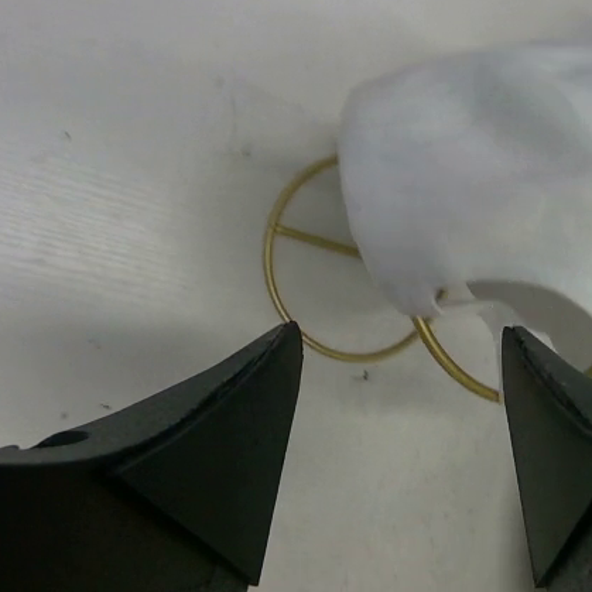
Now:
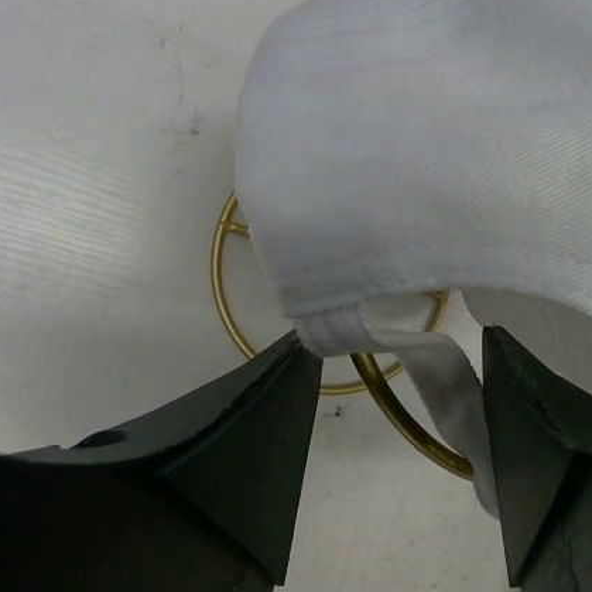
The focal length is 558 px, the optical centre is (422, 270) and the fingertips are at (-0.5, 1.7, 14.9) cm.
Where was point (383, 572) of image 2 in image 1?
[404, 504]
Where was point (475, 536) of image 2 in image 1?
[477, 476]
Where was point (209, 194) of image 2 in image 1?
[260, 203]
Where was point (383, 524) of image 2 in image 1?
[403, 467]
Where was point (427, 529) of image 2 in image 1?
[438, 470]
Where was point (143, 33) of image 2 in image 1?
[203, 75]
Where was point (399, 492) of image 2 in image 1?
[415, 440]
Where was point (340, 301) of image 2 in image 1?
[418, 289]
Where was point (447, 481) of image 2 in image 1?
[453, 432]
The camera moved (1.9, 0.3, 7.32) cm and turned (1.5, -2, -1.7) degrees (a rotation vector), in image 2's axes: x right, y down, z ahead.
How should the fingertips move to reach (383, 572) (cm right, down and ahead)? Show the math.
In image 1: (404, 504)
Lens distortion: small
Without the rotation = (404, 504) rotated by (-1.5, 2, 1.7) degrees = (416, 521)
Disparity in y = 521 - 572 = -51 px
Pixels from centre = 521 - 270 = 251 px
Depth = (focal length * move down - pixels from centre * move ahead) / disparity = (558 * 0.3 - 251 * 7.32) / (-51) = (167.4 - 1837.32) / (-51) = -1669.92 / (-51) = 32.7 cm
Right of the camera ≈ -2.3 cm
Down from the camera ≈ 17.9 cm
Offset = (right, down, depth) - fingertips = (-2.3, 17.9, 32.7) - (-0.5, 1.7, 14.9) = (-1.8, 16.2, 17.8) cm
Is that point where the fingertips would close? no
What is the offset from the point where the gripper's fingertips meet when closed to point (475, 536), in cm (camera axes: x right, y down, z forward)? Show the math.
In image 1: (477, 476)
Lens distortion: small
Without the rotation = (477, 476) rotated by (-1.5, 2, 1.7) degrees = (491, 495)
Disparity in y = 495 - 536 = -41 px
Pixels from centre = 495 - 270 = 225 px
Depth = (focal length * move down - pixels from centre * move ahead) / disparity = (558 * 0.3 - 225 * 7.32) / (-41) = (167.4 - 1647) / (-41) = -1479.6 / (-41) = 36.1 cm
Right of the camera = (x - centre x) * depth / focal length = (475 - 422) * 36.1 / 558 = 3.4 cm
Down from the camera = (y - centre y) * depth / focal length = (536 - 270) * 36.1 / 558 = 17.2 cm
Offset = (right, down, depth) - fingertips = (3.4, 17.2, 36.1) - (-0.5, 1.7, 14.9) = (3.9, 15.5, 21.2) cm
Is that point where the fingertips would close? no
